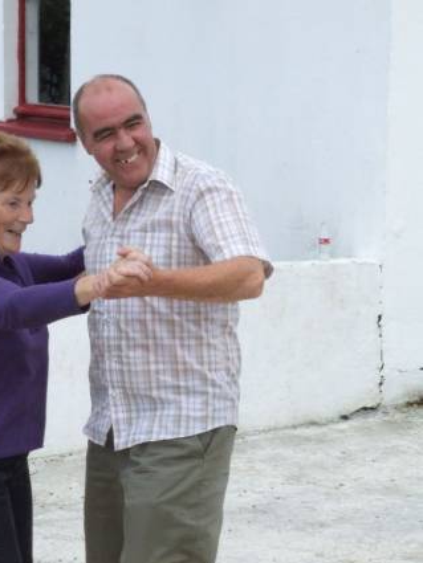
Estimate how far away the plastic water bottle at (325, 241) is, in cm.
1341.7
